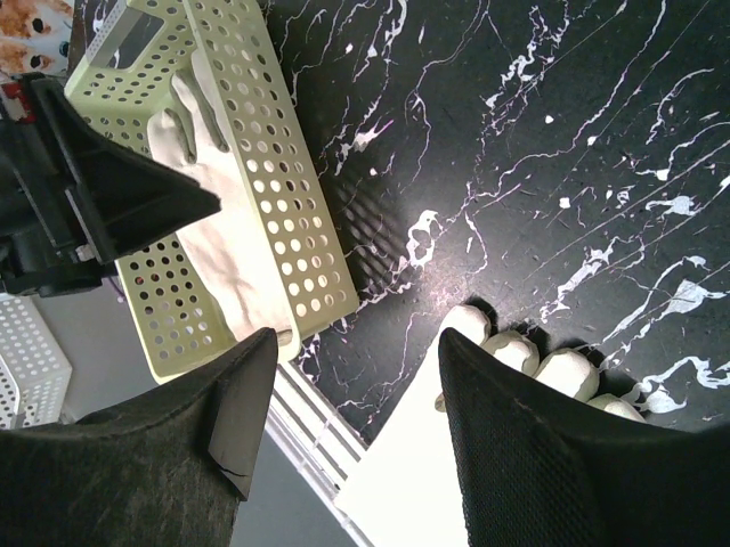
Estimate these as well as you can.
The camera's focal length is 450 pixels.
Question: What distance along the pointing axis separates the jaws from the basket near x=178, y=318? No need to be exact.
Answer: Roughly 17 cm.

Question: What's the lateral misalignment of the basket near x=178, y=318 relative to the jaws? No need to be exact.
Answer: Left 18 cm.

Question: L/R offset to the fabric near x=226, y=245 from the tips? No need to be exact.
Answer: Left 12 cm.

